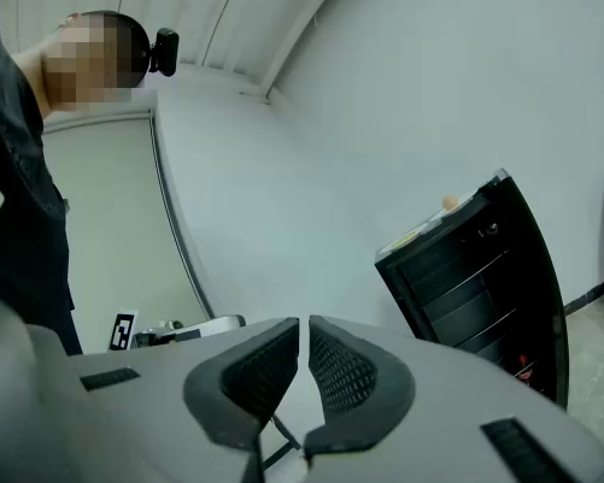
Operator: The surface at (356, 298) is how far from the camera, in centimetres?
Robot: Around 87.2 cm
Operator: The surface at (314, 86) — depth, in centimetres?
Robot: Around 111.3 cm
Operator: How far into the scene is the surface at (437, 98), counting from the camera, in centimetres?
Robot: Around 64.3 cm
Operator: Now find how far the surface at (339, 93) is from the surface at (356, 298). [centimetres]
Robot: Around 131.0 cm
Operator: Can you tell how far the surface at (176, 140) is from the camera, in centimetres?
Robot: Around 73.1 cm
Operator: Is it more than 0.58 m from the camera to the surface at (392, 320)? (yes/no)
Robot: Yes
